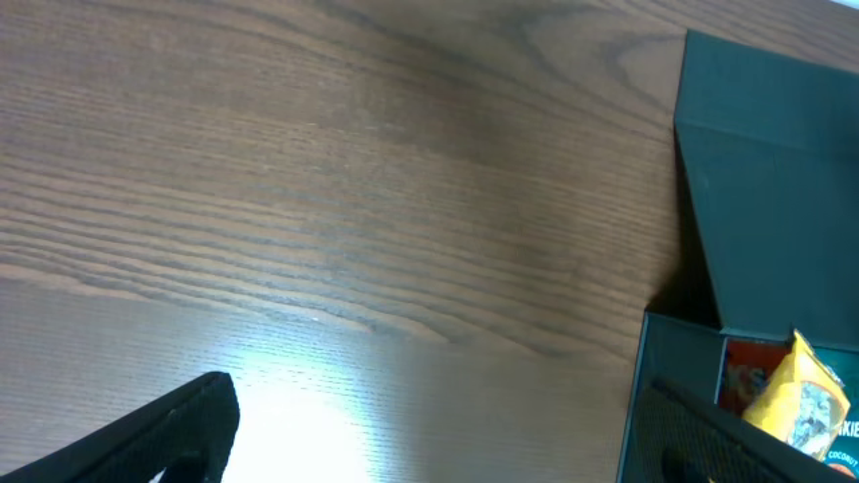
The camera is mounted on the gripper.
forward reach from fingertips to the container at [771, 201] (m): 0.260
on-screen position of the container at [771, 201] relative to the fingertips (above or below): above
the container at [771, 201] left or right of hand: right
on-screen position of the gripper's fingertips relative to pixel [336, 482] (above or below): above
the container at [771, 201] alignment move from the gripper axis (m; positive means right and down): [0.276, 0.053]
